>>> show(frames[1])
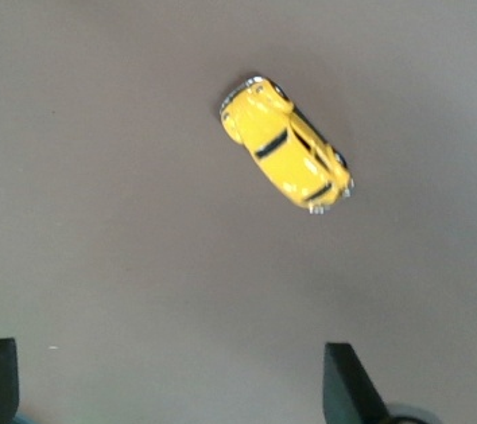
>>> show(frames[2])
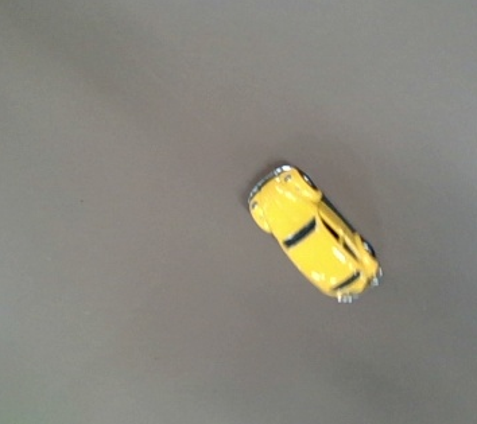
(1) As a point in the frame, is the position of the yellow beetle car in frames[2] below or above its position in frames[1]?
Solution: Below.
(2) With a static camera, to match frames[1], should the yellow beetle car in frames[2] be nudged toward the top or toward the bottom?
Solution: Toward the top.
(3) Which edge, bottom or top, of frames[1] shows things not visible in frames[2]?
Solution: Bottom.
